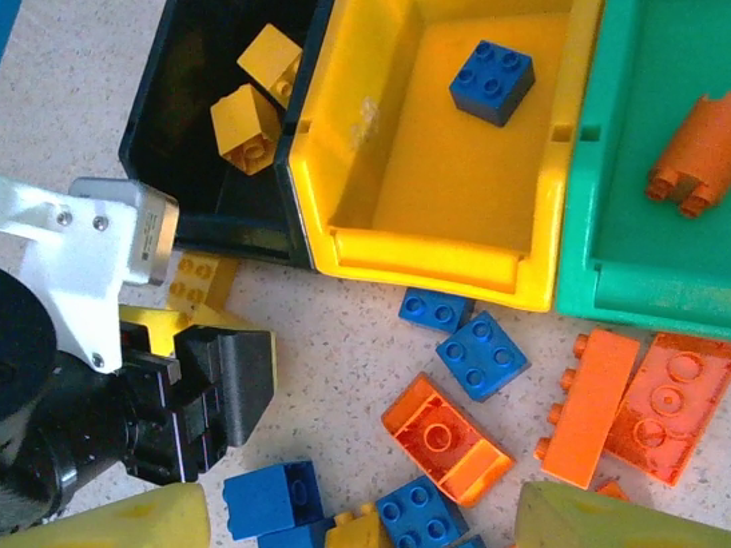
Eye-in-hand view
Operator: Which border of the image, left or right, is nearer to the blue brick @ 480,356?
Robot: right
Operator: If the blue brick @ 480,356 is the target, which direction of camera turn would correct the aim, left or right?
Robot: right
